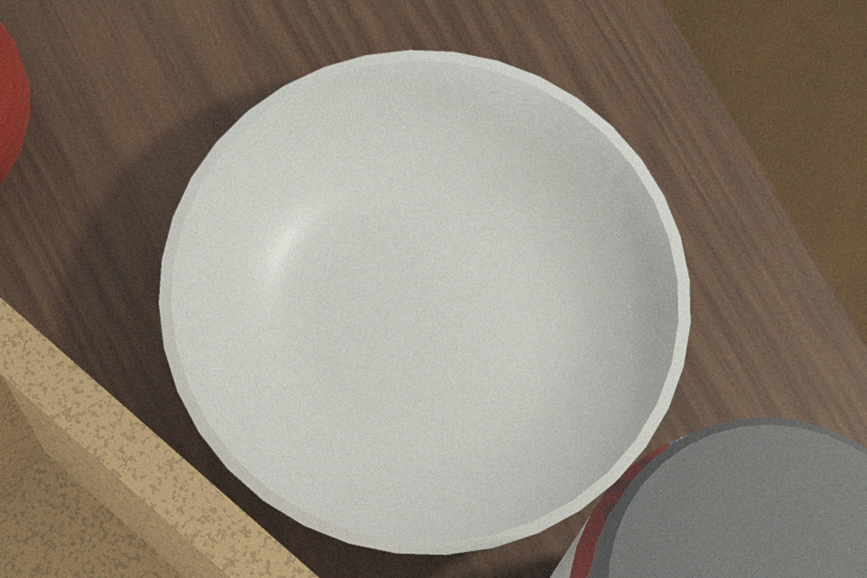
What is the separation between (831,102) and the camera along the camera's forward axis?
1207 millimetres

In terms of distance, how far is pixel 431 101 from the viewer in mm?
503

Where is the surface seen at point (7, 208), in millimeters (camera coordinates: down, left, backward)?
(-22, 114, -506)

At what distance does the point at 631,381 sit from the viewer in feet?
1.580

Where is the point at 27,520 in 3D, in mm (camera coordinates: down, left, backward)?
(58, 102, -476)

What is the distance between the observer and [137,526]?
459 mm

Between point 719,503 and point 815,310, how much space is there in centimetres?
16.7

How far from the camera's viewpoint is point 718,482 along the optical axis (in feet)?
1.164

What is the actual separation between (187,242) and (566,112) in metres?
0.104

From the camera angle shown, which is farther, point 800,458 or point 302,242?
point 302,242

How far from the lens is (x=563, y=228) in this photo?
1.654 feet

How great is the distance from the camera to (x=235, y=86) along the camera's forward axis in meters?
0.521

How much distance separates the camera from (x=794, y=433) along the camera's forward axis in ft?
1.177

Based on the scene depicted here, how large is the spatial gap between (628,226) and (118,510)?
149 millimetres

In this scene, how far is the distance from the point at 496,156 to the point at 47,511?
149 mm

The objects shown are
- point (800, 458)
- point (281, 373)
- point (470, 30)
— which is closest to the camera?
point (800, 458)

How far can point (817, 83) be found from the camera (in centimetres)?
121.0

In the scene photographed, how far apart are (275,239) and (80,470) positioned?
0.085m

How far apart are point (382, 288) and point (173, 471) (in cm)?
10.8

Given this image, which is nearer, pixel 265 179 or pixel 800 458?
pixel 800 458

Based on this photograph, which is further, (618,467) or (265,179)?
(265,179)

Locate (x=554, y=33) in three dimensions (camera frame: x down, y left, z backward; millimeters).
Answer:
(-72, -34, -532)

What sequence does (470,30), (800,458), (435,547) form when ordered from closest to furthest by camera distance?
(800,458) < (435,547) < (470,30)
